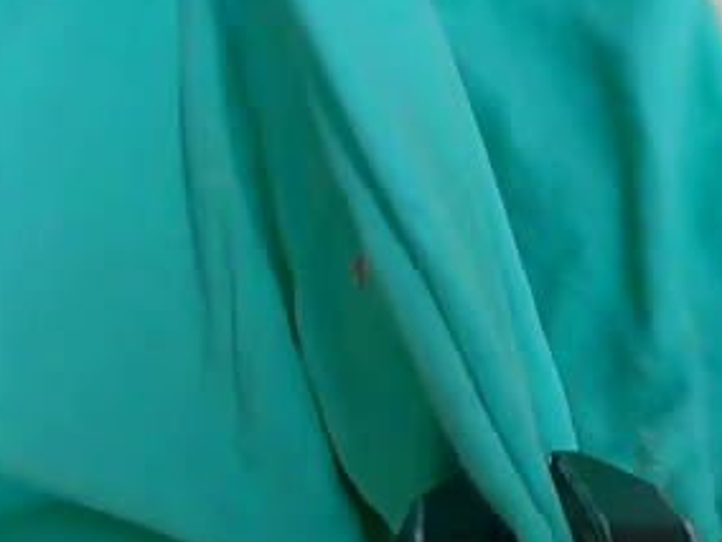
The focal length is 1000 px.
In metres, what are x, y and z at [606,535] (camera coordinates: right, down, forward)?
(0.018, 0.019, 0.068)

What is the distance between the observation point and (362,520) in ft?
0.405

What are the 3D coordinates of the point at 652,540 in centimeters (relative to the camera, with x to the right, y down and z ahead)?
(2.1, 1.9, 6.8)

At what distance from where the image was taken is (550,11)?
0.740 feet

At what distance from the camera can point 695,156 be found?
190 mm

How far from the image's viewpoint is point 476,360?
0.079 metres

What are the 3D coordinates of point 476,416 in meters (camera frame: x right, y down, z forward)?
(0.009, 0.012, 0.079)

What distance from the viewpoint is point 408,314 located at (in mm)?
82

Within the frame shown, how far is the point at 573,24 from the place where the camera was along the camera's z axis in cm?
22.2

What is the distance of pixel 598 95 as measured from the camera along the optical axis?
0.674 feet

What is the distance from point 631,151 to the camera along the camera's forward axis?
191 millimetres

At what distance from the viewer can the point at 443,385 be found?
79mm
